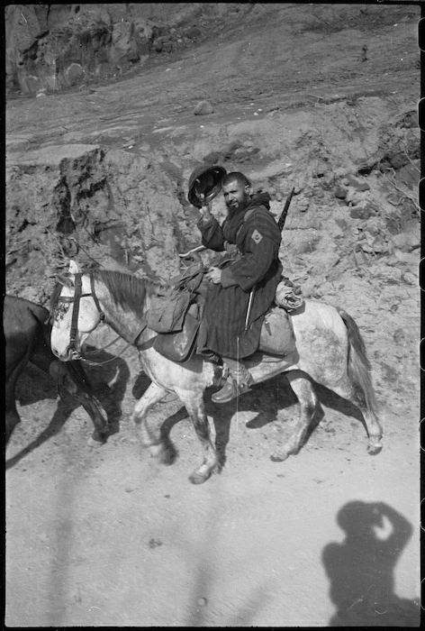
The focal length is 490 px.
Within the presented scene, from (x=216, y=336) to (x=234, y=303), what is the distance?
39cm

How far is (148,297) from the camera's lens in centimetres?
543

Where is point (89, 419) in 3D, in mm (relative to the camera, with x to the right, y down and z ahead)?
(-1687, 1427, 6695)

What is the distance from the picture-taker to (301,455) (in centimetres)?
601

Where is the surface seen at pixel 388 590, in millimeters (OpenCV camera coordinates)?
(1549, 2420, 4293)

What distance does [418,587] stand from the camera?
425 cm

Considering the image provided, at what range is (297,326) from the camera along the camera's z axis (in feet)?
17.9

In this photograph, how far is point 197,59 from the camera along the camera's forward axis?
16859mm

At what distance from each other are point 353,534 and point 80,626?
267cm

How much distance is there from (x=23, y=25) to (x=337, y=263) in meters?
16.9

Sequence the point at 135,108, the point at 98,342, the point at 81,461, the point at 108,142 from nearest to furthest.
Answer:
the point at 81,461 < the point at 98,342 < the point at 108,142 < the point at 135,108

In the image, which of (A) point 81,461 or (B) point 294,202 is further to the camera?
(B) point 294,202

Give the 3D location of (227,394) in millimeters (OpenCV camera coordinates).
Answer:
(161, 853, 5285)

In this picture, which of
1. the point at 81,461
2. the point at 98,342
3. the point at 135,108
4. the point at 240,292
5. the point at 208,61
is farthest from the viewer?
the point at 208,61

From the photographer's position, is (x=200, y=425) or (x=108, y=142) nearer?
(x=200, y=425)

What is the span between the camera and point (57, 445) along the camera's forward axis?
20.5 feet

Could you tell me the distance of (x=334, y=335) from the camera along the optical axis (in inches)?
220

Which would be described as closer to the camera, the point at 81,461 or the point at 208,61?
the point at 81,461

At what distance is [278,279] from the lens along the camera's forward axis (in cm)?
530

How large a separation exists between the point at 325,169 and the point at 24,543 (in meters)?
7.37

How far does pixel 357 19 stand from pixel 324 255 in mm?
12450

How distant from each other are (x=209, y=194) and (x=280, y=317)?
1649 millimetres

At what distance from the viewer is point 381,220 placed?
8.46 metres
